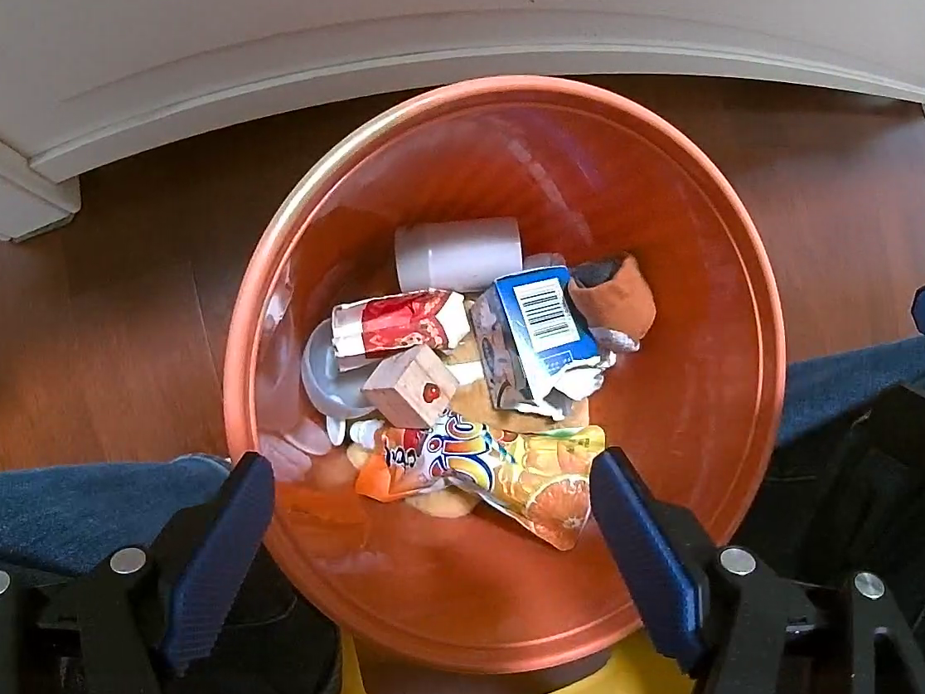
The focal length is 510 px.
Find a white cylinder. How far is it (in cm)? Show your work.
Position in the image: (465, 257)
Edges: (397, 261), (521, 252)
Size in pixels = sqrt((521 - 397)^2 + (261 - 252)^2) = 124 px
Real size ≈ 7.6 cm
Depth = focal length * real size / size in pixels = 510 * 7.6 / 124 = 31.3 cm
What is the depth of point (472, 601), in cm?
20.7
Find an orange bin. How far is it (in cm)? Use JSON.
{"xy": [589, 172], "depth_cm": 24.3}
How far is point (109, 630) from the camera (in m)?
0.05
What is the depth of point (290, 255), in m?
0.17
